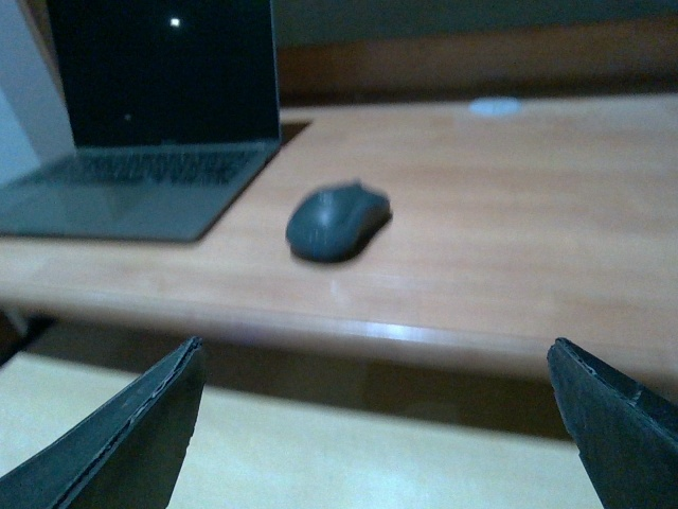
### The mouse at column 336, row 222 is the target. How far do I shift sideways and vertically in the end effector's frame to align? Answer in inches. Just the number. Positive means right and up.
[-0.4, -2.2]

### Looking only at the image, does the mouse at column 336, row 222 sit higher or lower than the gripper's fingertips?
higher

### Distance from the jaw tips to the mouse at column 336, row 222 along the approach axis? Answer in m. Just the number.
0.191

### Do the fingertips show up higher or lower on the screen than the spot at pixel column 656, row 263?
lower

